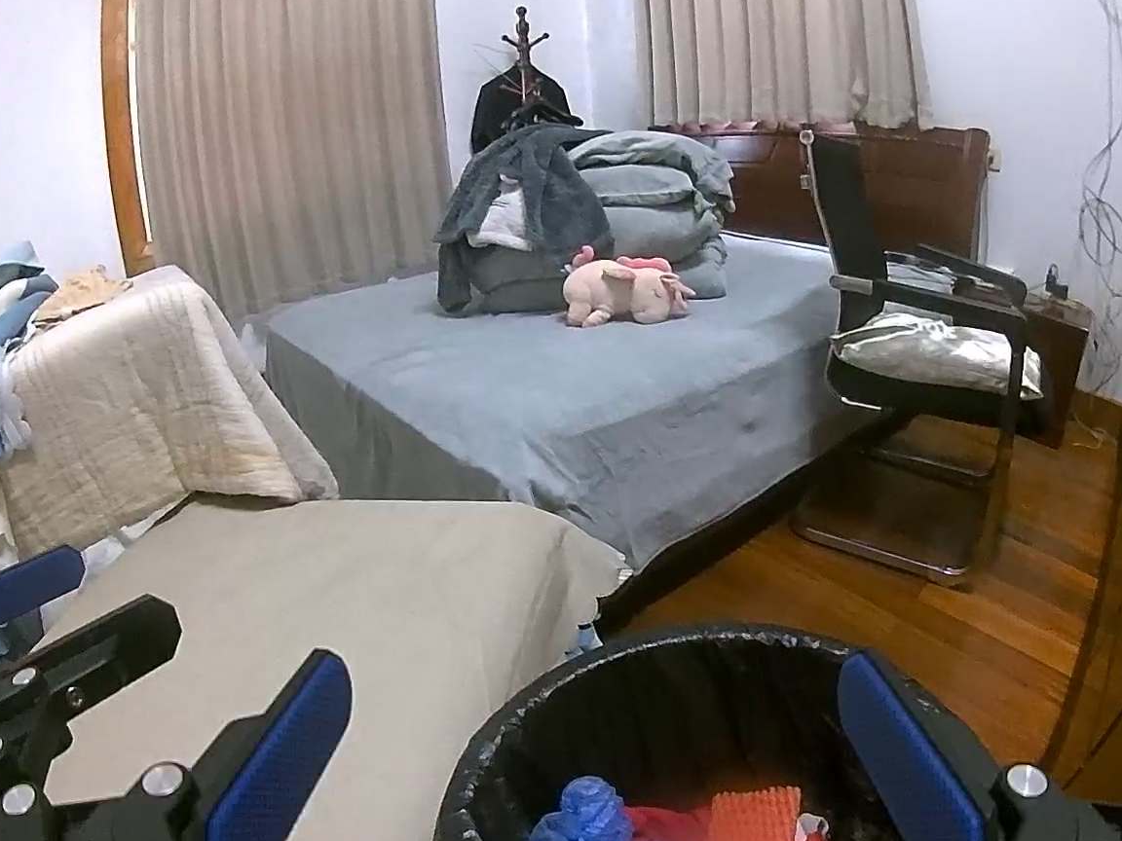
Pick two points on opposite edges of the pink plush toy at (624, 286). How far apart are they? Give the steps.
Real size ≈ 29.5 cm
Edges: (563, 286), (686, 286)
Apparent size = 686 - 563 = 123 px
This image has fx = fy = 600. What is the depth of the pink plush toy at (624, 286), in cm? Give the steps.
Depth = focal length × real size / apparent size = 600 × 29.5 / 123 = 143.9 cm
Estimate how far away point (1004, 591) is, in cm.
112.5
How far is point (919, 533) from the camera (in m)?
1.312
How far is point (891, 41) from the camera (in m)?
1.627
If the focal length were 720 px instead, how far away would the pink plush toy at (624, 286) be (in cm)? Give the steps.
Depth = focal length × real size / apparent size = 720 × 29.5 / 123 = 172.7 cm
